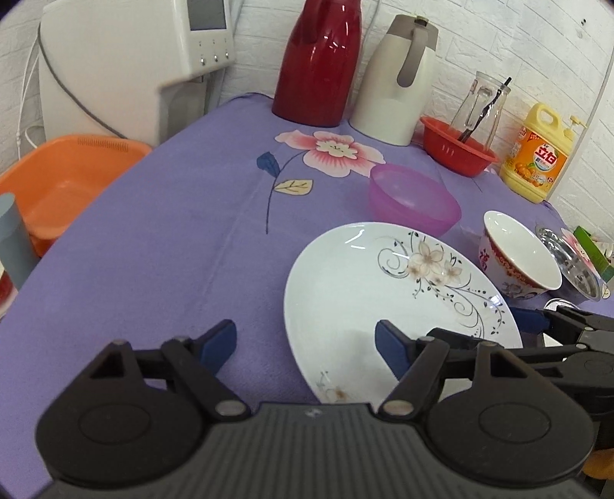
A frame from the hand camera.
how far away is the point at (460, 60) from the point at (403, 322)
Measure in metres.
0.619 metres.
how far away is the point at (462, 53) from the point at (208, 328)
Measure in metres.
0.695 metres.
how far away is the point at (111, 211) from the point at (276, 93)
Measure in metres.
0.378 metres.
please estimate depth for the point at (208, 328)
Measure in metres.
0.157 metres.
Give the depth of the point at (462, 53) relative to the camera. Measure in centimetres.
45.7 centimetres.
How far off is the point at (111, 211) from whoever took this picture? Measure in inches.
7.8 inches.
